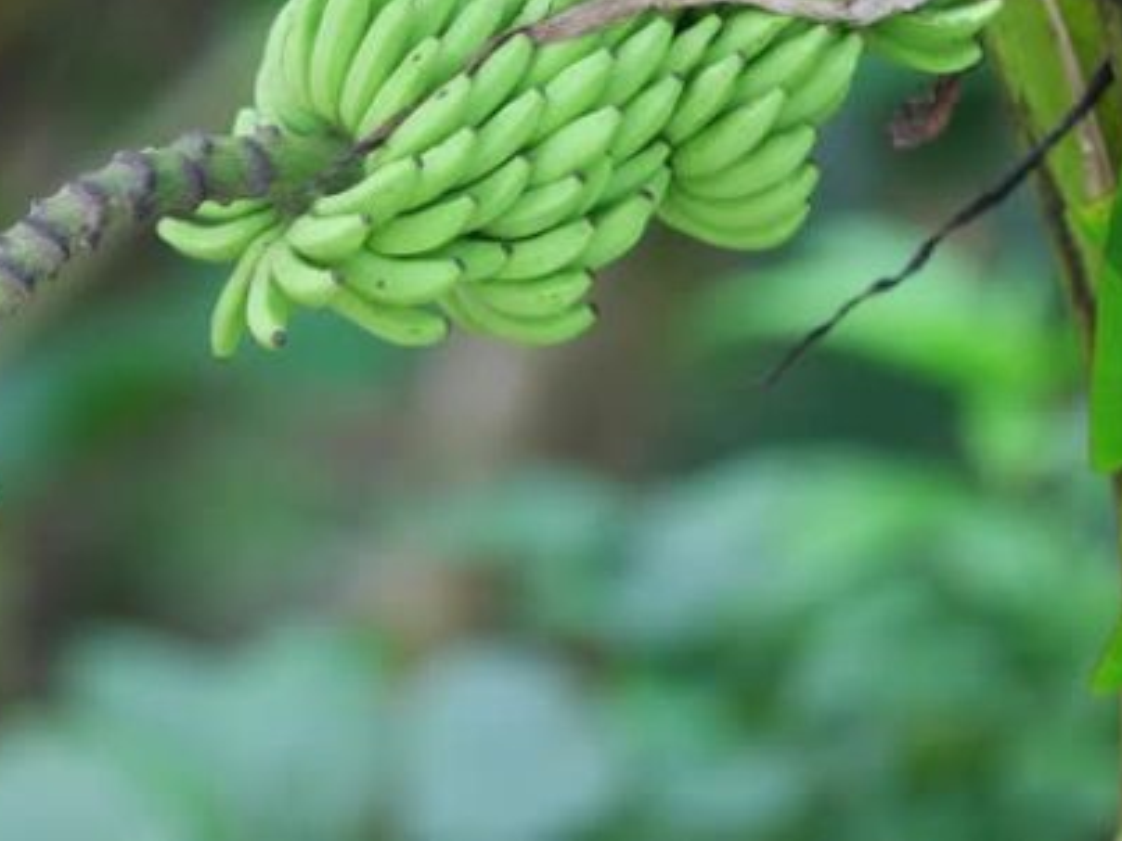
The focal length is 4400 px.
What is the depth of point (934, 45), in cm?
207.9
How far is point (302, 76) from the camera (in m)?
2.024
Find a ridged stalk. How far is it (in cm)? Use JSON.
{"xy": [107, 215], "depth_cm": 183.6}
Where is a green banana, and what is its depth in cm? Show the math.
Location: (744, 213)
Edge pixels: (669, 224), (808, 204)
Span in the image = sqrt((808 - 669)^2 + (224 - 204)^2) = 140 px
Physical span ≈ 6.7 cm
Depth = focal length * physical span / span in the image = 4400 * 6.7 / 140 = 210.6 cm
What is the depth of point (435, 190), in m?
1.995
